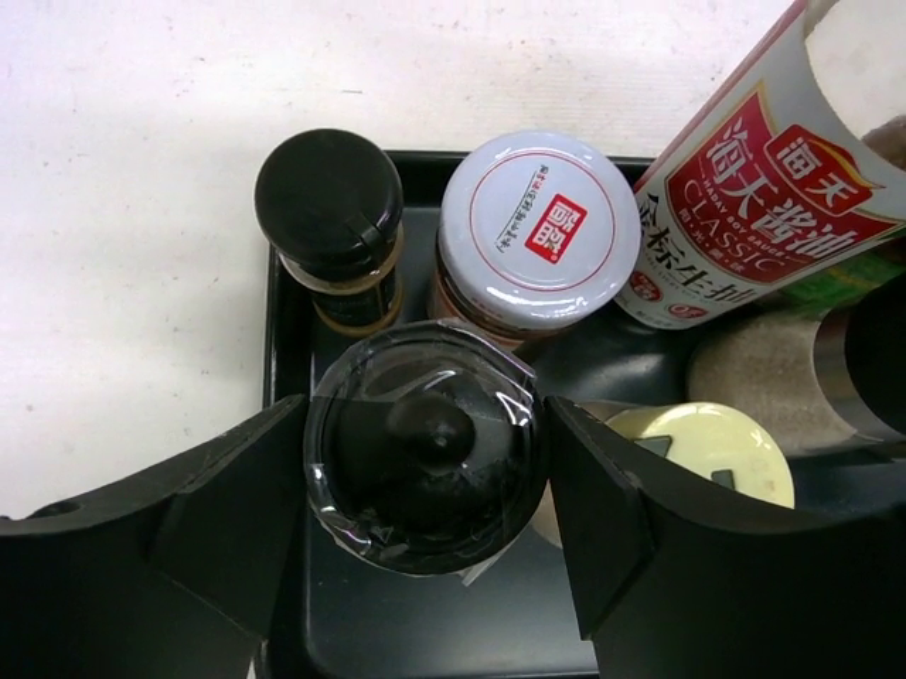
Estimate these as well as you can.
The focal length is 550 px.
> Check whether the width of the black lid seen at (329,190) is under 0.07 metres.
yes
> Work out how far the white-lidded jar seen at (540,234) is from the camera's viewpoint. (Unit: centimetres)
16 centimetres
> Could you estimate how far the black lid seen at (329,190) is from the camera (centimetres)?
15 centimetres
